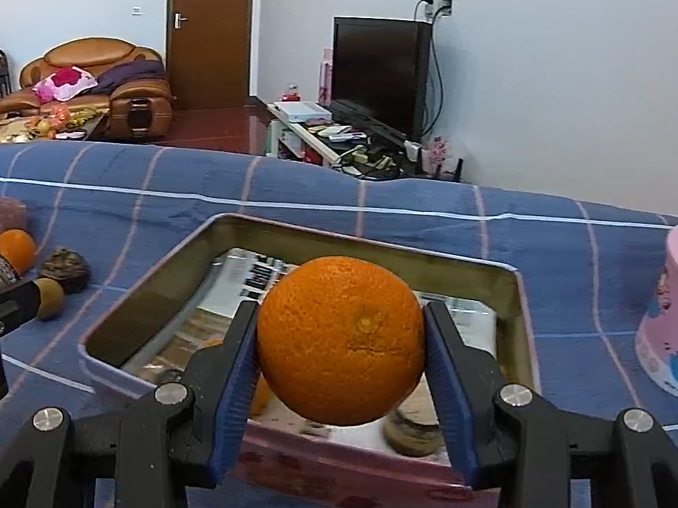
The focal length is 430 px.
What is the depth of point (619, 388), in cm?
20.6
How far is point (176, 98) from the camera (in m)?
4.106
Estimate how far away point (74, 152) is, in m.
0.360
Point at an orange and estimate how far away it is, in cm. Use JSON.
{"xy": [340, 326], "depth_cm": 9.7}
